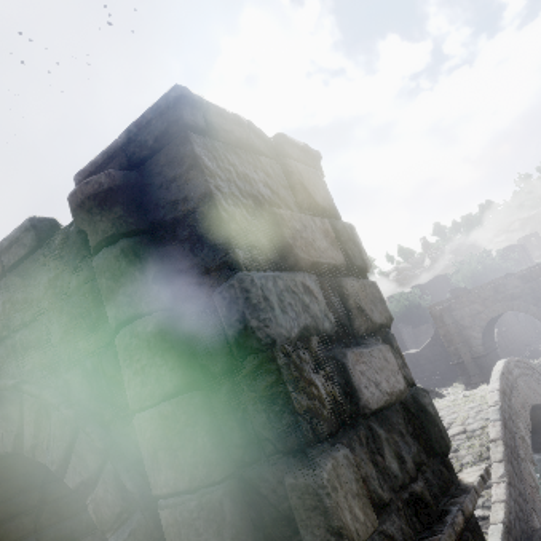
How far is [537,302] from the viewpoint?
1203 inches

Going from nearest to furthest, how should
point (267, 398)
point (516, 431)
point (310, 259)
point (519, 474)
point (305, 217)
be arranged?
point (267, 398), point (310, 259), point (305, 217), point (519, 474), point (516, 431)

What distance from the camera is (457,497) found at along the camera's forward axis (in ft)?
15.4

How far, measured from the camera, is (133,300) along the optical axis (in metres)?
3.77

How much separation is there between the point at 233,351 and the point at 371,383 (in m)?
1.41

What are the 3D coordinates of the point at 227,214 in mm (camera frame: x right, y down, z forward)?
(-335, -415, 3755)

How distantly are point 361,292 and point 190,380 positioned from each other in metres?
2.14

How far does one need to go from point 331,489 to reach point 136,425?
4.79ft

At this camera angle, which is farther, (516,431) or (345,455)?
(516,431)

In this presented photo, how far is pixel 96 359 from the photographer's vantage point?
4.37 m

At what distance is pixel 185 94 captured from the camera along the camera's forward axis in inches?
152

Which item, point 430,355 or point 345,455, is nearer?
point 345,455

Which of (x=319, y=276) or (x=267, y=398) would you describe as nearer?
(x=267, y=398)

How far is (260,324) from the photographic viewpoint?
3.42 metres

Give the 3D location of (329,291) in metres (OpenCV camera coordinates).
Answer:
(0.49, 0.18, 4.53)

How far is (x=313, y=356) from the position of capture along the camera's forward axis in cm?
397

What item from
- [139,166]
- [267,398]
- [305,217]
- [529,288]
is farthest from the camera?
[529,288]

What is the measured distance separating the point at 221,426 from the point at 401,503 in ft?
5.11

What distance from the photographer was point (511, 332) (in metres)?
53.3

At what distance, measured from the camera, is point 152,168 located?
4.04 meters

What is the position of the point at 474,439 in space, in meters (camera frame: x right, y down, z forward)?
(5.81, 4.89, 15.65)

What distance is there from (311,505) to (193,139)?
269 cm

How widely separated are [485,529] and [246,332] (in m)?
12.0
